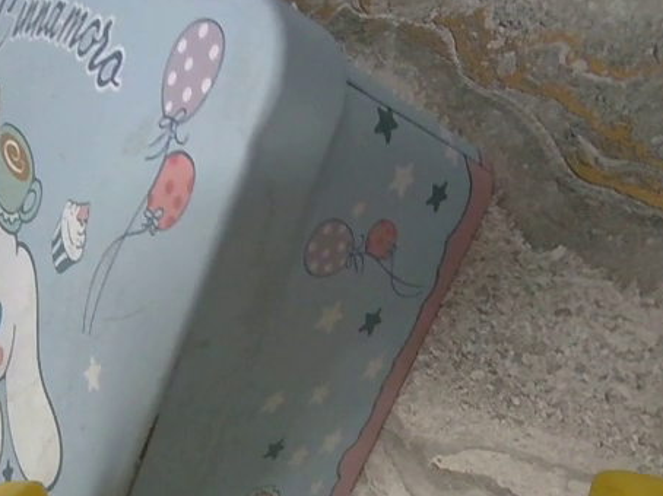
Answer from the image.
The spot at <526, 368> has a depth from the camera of 12.6 centimetres.
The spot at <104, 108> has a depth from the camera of 11.0 centimetres.
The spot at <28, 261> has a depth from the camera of 12.4 centimetres.
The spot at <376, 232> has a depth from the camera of 11.2 centimetres.
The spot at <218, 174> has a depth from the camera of 8.5 centimetres.
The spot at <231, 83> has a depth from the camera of 8.6 centimetres.
